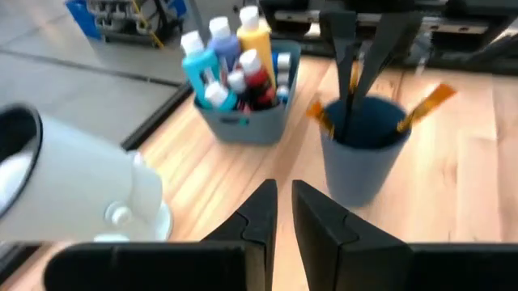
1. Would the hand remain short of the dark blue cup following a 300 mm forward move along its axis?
no
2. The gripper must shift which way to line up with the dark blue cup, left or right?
right
